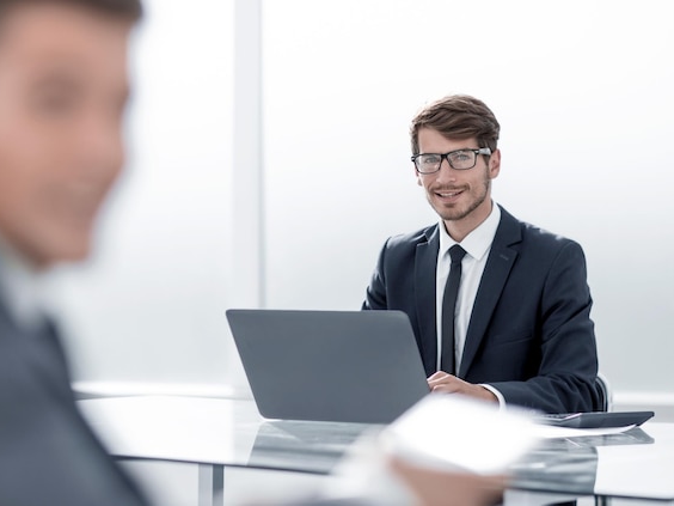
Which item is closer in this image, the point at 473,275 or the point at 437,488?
the point at 437,488

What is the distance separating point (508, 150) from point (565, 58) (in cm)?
46

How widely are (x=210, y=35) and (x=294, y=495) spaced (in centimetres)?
514

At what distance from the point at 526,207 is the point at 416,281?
1735mm

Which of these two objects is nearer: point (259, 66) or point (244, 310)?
point (244, 310)

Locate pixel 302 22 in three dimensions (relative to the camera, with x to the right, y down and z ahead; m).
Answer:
(-0.16, -1.10, 5.33)

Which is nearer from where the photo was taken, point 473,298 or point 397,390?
point 397,390

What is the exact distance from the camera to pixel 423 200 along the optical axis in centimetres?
514

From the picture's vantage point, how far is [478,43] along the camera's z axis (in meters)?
4.95

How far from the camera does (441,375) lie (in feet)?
8.22

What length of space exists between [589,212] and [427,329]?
6.15 feet

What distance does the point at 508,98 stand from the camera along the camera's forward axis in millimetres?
4866

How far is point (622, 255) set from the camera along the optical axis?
4.74 m

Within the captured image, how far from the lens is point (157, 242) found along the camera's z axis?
570 cm

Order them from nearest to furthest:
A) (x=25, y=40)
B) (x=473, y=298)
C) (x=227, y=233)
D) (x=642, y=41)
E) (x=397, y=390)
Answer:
(x=25, y=40) < (x=397, y=390) < (x=473, y=298) < (x=642, y=41) < (x=227, y=233)

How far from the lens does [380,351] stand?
7.39 feet

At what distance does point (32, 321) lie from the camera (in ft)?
1.79

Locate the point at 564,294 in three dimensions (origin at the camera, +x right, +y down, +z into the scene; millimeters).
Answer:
(624, 115, 3043)

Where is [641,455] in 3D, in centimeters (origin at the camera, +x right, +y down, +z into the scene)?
(55, 36, 200)

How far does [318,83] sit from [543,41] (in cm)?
111

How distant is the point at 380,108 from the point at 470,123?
1954mm

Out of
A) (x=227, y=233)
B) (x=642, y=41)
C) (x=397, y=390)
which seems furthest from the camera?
(x=227, y=233)

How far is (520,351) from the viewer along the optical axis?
3.02 meters
